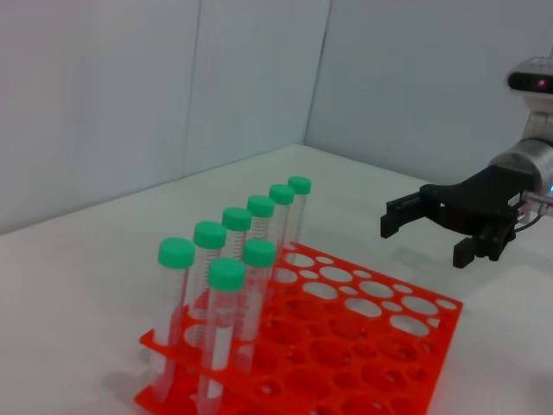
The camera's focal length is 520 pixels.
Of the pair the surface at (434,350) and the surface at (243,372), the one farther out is the surface at (434,350).
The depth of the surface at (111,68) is 22.9 inches.
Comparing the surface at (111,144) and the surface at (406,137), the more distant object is the surface at (406,137).
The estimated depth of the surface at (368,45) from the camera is 38.1 inches.
